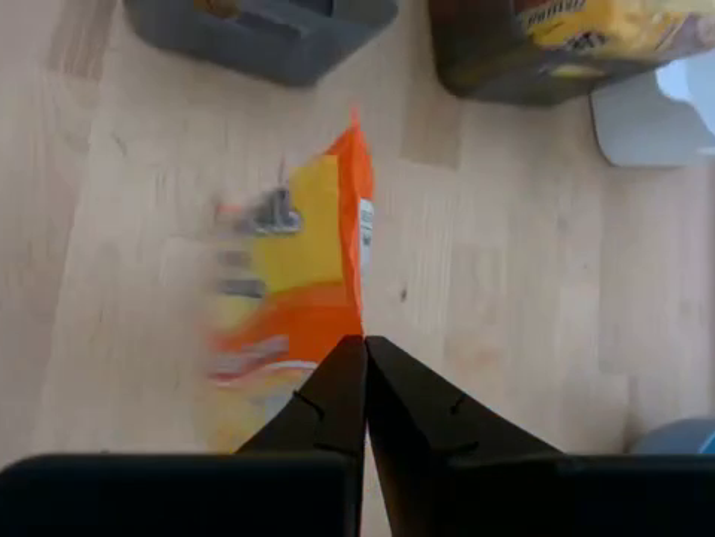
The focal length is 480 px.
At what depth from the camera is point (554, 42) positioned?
273 mm

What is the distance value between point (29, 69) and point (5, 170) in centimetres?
5.5

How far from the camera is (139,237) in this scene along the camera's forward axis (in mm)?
254

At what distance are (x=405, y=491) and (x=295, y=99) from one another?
274 millimetres

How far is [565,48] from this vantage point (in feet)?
0.913

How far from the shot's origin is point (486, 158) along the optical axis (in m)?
0.375

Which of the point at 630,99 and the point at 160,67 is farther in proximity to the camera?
the point at 630,99

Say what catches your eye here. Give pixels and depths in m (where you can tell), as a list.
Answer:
- bag (289, 284)
- bin (261, 27): 0.242 m

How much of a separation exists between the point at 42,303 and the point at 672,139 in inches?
16.40

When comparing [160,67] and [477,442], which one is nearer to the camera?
[477,442]

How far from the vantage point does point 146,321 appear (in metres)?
0.252

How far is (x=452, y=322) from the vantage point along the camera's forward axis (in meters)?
0.347

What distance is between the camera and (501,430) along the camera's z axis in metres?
0.065

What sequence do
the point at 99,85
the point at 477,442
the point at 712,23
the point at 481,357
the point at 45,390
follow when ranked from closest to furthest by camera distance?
1. the point at 477,442
2. the point at 45,390
3. the point at 99,85
4. the point at 712,23
5. the point at 481,357

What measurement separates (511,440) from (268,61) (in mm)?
263

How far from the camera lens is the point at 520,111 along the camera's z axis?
1.297 feet

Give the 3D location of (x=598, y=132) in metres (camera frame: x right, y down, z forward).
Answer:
(0.195, -0.111, 0.410)

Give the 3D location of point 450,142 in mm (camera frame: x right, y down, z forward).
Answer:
(67, -92, 360)
